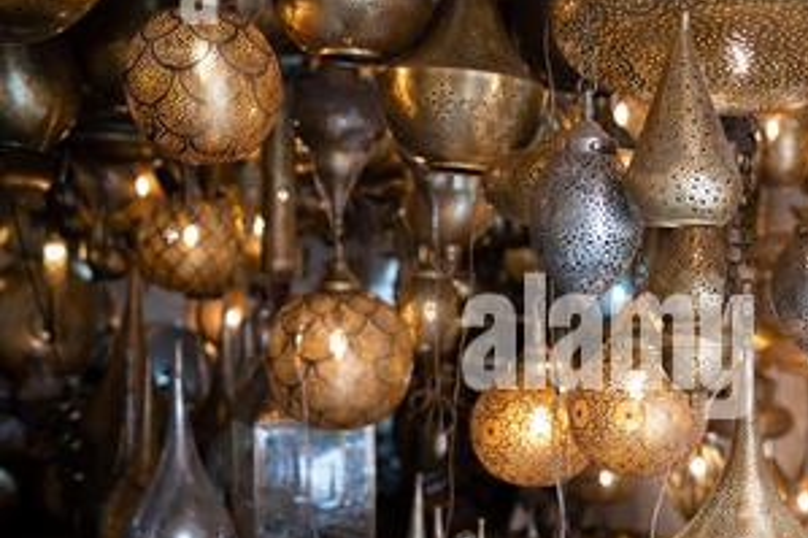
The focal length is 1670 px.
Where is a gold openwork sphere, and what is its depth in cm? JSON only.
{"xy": [339, 355], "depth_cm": 299.2}
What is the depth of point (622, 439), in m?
2.563
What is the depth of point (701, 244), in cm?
253.3
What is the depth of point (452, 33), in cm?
251.5
